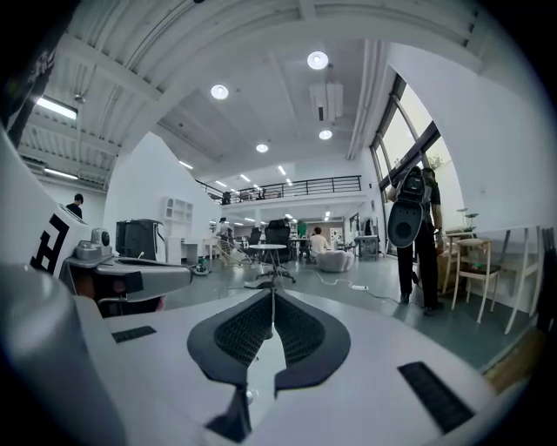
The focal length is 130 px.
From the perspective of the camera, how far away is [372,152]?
4.231 meters

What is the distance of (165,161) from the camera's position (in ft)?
9.496

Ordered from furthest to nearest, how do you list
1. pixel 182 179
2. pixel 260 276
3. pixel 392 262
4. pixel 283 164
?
pixel 283 164 > pixel 182 179 > pixel 392 262 > pixel 260 276

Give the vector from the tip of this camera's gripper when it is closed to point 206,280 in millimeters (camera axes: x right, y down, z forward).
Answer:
(-1236, 958, 2004)

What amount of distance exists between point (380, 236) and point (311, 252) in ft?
8.983

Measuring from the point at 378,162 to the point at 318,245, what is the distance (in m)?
4.108

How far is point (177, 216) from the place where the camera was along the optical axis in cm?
331.7

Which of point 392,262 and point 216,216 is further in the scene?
point 216,216

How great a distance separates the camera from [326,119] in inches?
157.51

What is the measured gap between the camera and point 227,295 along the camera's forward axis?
5.170ft

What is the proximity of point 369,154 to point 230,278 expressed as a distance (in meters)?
6.489

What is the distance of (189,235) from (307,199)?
16.182 ft

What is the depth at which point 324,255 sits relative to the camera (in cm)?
269.0

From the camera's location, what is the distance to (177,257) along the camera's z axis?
2.975 m

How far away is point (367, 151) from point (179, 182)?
7102 mm

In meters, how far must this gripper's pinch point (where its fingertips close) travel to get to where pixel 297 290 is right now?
1.933

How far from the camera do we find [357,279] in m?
2.018

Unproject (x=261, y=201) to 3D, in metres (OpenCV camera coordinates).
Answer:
(-0.719, -1.156, 6.525)

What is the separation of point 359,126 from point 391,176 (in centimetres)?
212.2

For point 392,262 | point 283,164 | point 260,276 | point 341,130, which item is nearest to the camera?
point 260,276

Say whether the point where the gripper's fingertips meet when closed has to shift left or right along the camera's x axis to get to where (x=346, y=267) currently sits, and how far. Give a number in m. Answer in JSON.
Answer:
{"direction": "right", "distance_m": 1.551}

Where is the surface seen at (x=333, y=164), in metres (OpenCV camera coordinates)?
(2.864, -2.994, 5.880)

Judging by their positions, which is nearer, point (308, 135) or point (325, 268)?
point (325, 268)

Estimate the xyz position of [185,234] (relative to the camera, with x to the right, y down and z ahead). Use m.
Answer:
(-2.763, 0.309, 3.589)

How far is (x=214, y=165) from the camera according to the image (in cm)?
728.9

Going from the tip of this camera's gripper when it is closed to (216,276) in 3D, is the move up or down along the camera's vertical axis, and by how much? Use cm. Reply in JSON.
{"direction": "down", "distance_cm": 98.3}
